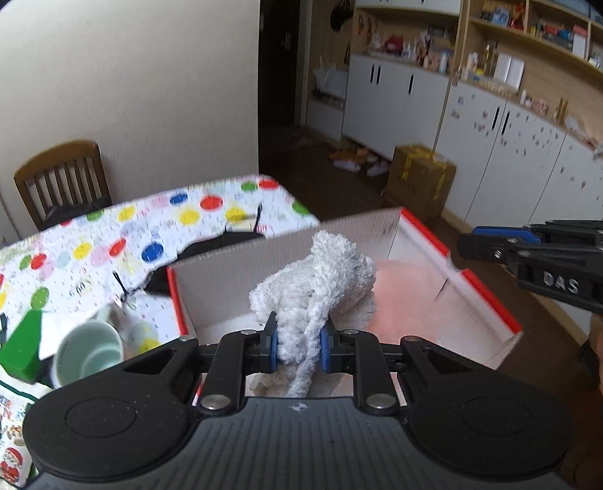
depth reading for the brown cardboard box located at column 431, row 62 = 150.3 cm
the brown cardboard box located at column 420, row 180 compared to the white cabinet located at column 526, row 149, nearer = The white cabinet
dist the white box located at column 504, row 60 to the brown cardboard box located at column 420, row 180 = 107.7 cm
